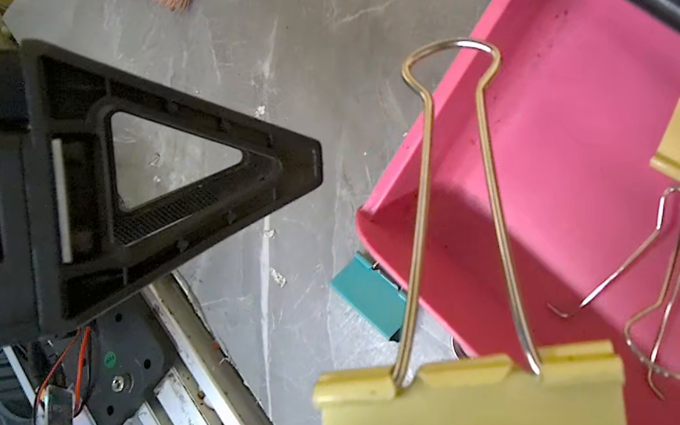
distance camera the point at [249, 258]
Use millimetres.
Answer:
Estimated at 387 mm.
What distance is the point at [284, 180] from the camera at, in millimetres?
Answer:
I'd say 190 mm.
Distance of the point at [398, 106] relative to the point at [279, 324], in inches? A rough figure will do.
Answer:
I get 6 in.
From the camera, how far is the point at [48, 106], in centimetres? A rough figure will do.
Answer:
About 16 cm.
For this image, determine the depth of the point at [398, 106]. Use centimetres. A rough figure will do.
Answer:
Its depth is about 34 cm.
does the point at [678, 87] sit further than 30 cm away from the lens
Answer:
nope
